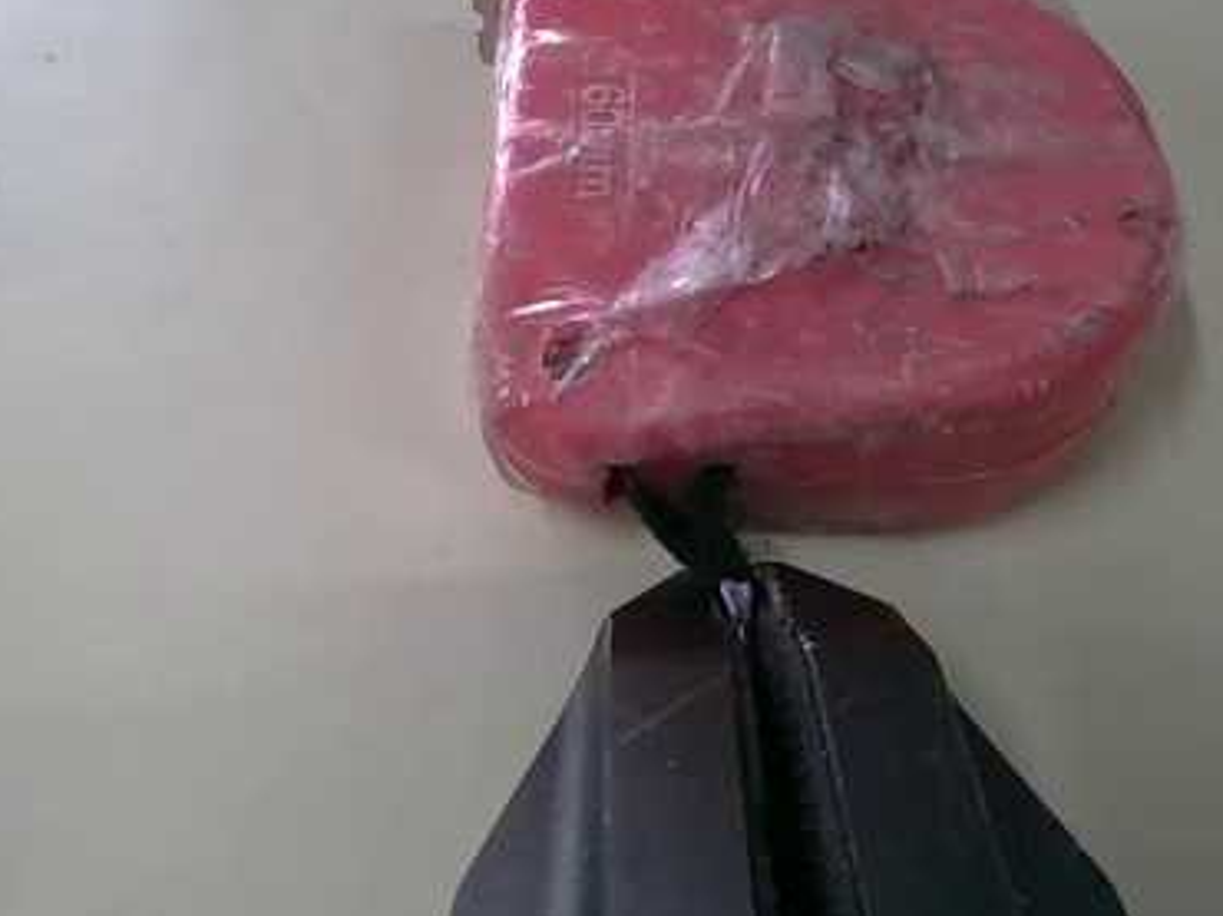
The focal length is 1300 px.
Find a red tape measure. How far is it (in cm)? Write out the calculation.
Pixel: (831, 229)
Endpoints: (484, 241), (1178, 241)
Size in the image = 1178 - 484 = 694 px
Physical size: about 5.5 cm
Depth = focal length * physical size / size in the image = 1300 * 5.5 / 694 = 10.3 cm
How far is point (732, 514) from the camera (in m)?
0.100
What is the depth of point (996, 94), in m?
0.109
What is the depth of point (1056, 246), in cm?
10.0
